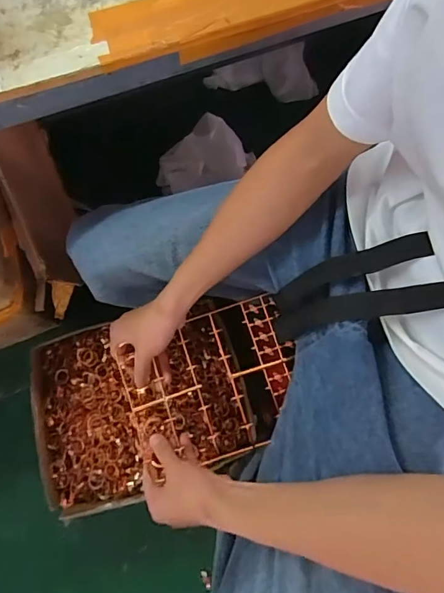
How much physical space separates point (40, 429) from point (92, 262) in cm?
38.1

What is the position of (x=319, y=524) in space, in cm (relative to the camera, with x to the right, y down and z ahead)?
(7.6, 17.6, 41.2)

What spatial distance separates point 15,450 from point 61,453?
26.9cm

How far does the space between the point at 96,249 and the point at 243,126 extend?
699mm

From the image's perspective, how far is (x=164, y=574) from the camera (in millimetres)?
962

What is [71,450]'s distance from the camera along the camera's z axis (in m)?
0.787

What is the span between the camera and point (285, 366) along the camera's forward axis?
57.0 cm

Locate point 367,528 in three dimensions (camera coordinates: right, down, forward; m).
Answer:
(0.107, 0.165, 0.387)

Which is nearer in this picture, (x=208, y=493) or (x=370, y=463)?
(x=370, y=463)

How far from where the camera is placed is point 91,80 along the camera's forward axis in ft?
1.378

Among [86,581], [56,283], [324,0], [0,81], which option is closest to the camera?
[0,81]

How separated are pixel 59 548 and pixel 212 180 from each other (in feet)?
2.804

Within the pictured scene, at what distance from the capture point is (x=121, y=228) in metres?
0.542

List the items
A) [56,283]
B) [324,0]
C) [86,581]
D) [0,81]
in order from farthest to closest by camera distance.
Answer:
[86,581] > [56,283] > [324,0] > [0,81]

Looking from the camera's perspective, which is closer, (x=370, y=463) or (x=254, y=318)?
(x=370, y=463)

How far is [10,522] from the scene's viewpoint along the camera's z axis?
38.00 inches

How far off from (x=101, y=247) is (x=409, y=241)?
36.4 centimetres

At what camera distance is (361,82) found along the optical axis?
320mm

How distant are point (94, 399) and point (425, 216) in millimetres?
611

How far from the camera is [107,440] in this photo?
0.773m

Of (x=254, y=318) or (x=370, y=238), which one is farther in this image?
(x=254, y=318)

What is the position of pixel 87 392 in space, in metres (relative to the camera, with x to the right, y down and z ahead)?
(-0.244, 0.155, 0.788)

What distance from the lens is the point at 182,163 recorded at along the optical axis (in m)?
0.995
